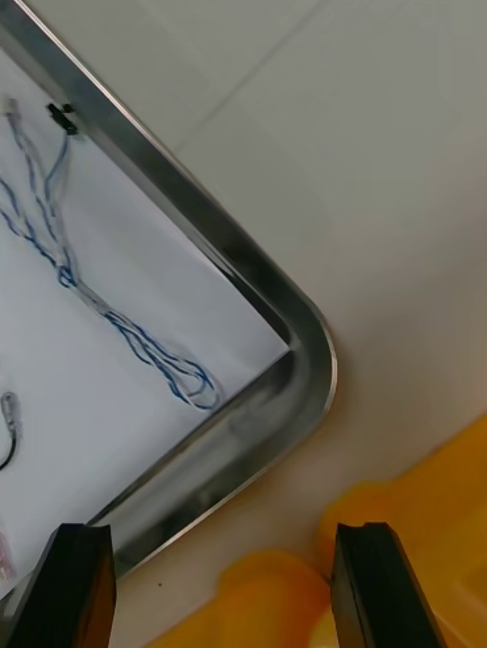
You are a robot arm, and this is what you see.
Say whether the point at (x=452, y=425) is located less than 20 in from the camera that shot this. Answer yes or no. Yes
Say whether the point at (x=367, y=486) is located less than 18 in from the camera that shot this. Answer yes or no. Yes
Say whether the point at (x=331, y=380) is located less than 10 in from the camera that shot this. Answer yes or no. Yes
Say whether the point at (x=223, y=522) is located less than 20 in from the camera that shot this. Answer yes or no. Yes
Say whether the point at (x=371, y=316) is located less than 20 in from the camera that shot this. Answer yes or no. Yes
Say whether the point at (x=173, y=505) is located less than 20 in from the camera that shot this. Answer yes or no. Yes
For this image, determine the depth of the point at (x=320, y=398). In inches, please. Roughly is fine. 8
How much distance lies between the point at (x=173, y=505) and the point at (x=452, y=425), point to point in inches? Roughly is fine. 5
